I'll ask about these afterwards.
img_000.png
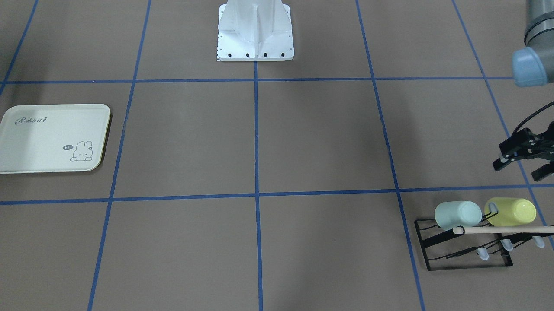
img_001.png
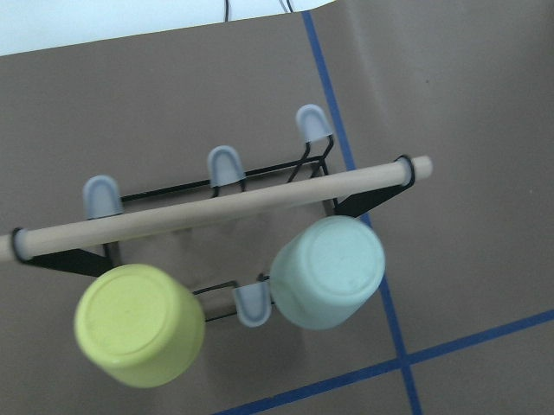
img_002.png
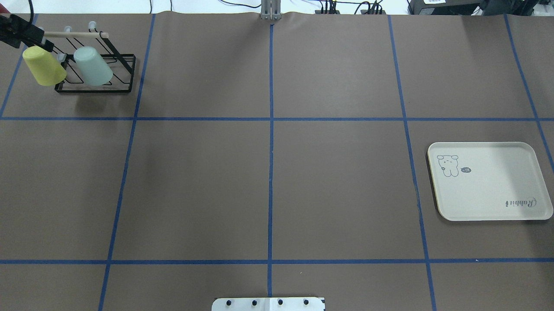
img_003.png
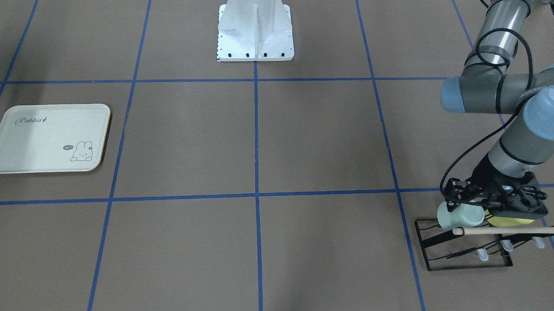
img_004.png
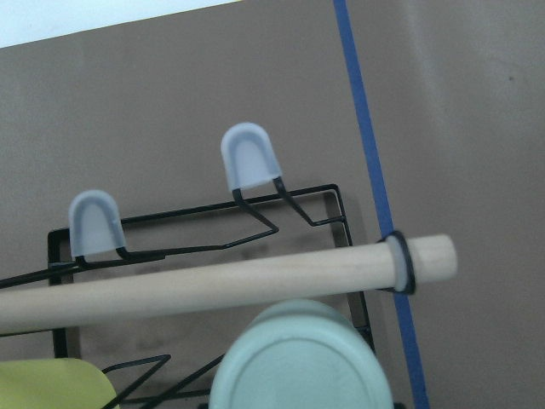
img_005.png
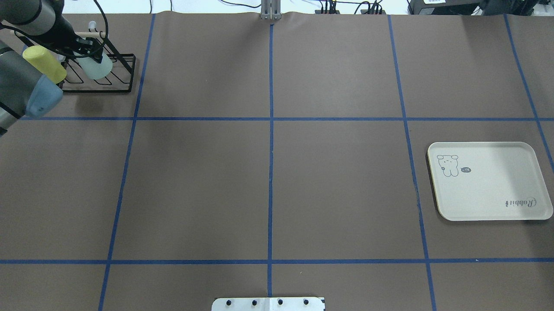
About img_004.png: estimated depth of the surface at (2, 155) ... 343 millimetres.
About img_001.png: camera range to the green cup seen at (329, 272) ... 251 millimetres.
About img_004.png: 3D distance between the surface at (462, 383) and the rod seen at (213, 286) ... 237 millimetres.
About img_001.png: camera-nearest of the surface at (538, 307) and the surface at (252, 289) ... The surface at (252, 289).
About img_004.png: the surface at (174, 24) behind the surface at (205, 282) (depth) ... 231 millimetres.
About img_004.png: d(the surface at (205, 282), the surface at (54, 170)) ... 275 millimetres.
